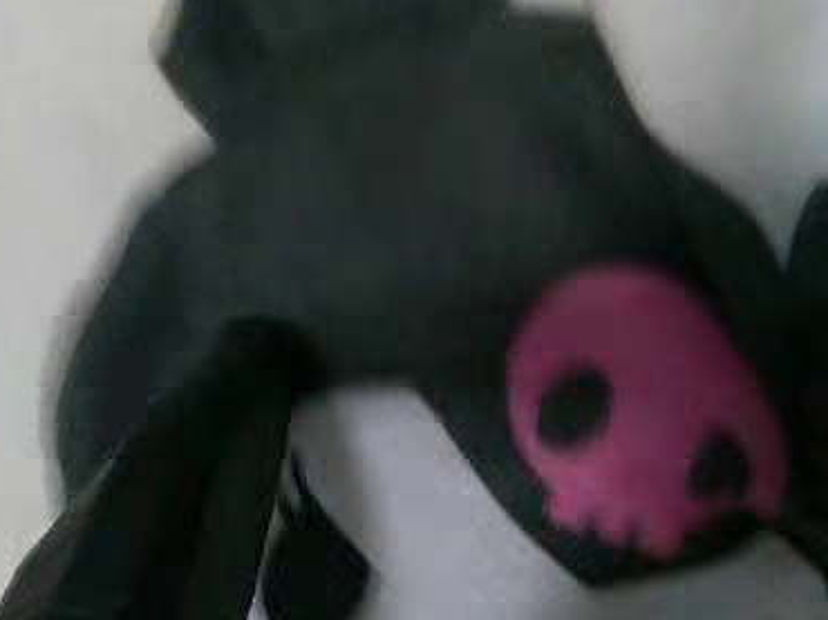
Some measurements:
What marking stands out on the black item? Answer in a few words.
a pink skull shape
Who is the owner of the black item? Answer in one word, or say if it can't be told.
Unknown
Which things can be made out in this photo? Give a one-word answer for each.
fabric, skull
Please check if the pink skull @ x=641, y=419's width goes beyond 10 millimetres. True or false?
true
